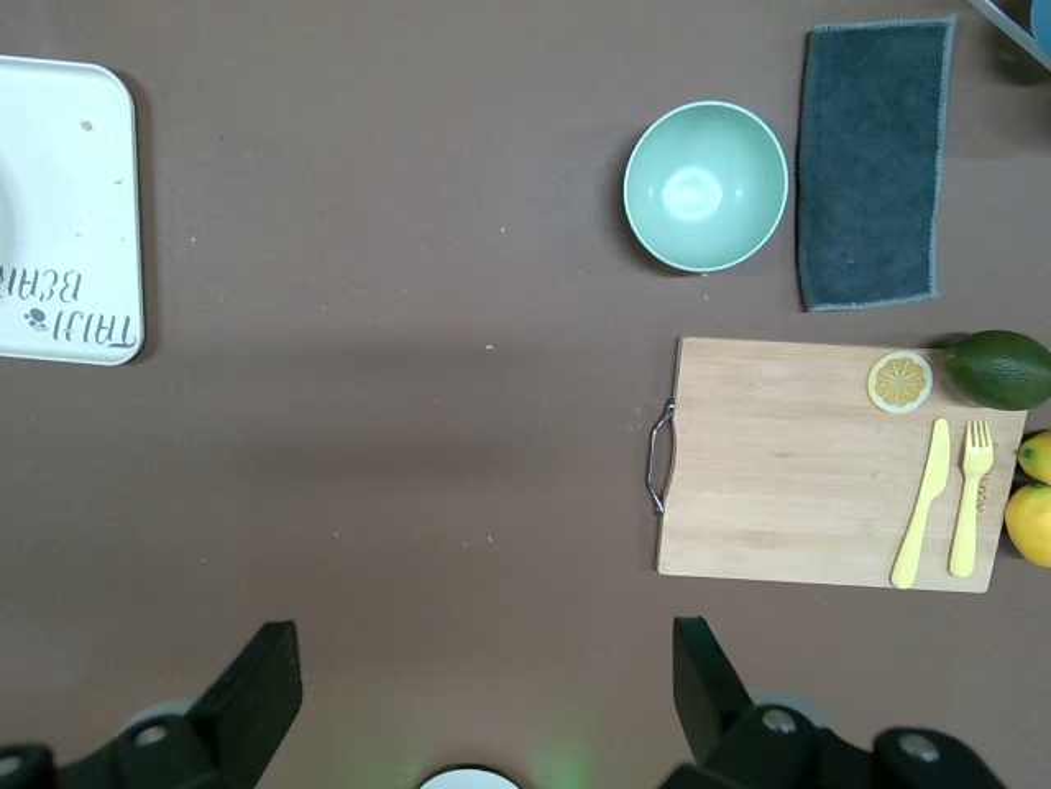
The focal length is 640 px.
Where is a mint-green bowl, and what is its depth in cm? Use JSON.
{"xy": [705, 186], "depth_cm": 55.5}
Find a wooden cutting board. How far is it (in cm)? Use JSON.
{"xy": [820, 459], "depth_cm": 60.4}
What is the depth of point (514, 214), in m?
0.572
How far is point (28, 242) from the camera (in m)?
0.586
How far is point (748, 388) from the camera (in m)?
0.592
